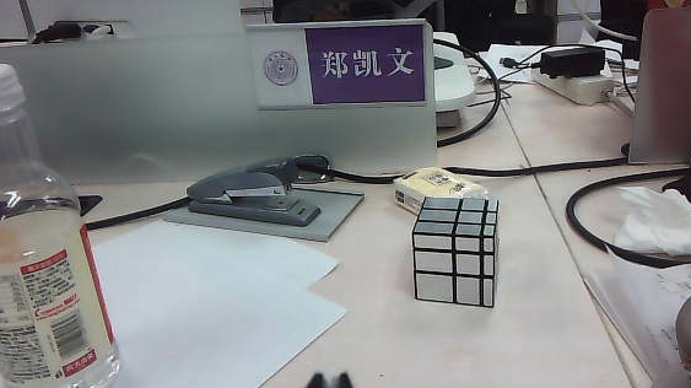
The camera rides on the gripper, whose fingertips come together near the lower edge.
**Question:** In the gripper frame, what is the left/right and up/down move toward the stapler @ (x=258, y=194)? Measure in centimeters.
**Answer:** Left 12 centimeters, down 22 centimeters.

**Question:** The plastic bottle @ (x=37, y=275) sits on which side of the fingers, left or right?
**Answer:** Left.

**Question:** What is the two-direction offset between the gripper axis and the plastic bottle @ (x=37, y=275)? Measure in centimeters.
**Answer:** Left 18 centimeters, down 13 centimeters.

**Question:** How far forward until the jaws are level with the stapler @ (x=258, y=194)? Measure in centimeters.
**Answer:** 37 centimeters.

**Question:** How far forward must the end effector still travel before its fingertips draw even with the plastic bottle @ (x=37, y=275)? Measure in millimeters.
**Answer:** 162 millimeters.

